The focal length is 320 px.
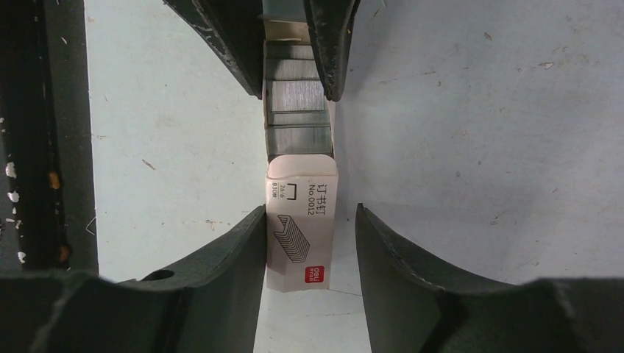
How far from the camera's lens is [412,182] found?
14.9 cm

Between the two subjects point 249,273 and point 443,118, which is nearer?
point 249,273

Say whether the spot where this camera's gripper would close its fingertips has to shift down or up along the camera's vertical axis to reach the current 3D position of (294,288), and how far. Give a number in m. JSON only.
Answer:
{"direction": "down", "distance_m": 0.033}

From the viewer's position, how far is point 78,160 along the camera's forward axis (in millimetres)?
161

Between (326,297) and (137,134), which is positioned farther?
(326,297)

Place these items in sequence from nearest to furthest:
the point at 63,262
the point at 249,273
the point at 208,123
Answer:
the point at 249,273 → the point at 208,123 → the point at 63,262

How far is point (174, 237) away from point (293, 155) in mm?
78

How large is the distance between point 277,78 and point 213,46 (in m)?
0.034

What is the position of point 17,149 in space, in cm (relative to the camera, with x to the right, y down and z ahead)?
(-13.5, -1.2, 14.3)

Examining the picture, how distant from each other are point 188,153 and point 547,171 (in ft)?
0.547

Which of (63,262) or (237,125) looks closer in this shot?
(237,125)

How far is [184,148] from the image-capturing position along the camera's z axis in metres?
0.142

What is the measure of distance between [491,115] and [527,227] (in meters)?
0.064

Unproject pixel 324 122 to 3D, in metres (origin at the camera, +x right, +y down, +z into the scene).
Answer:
(0.004, -0.022, 0.129)

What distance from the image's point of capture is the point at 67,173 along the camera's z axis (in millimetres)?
163

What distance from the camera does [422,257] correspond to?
0.087 m

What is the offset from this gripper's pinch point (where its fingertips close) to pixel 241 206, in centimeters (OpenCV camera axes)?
(-3.3, -0.3, 0.3)

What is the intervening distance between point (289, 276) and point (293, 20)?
0.105 metres

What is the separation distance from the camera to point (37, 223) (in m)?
0.159

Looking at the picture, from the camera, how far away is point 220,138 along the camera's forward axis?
0.462 ft

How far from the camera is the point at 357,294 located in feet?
0.562

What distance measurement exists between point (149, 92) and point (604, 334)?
0.497 feet

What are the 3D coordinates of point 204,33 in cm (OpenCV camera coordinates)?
(-3.0, -4.0, 8.7)

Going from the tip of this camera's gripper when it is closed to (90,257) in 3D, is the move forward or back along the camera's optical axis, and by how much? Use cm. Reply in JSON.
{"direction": "forward", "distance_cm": 3.2}

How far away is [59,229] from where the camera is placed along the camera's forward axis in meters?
0.172

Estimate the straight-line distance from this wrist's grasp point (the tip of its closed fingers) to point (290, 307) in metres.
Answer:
0.061

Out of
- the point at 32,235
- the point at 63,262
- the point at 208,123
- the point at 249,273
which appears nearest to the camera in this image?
the point at 249,273
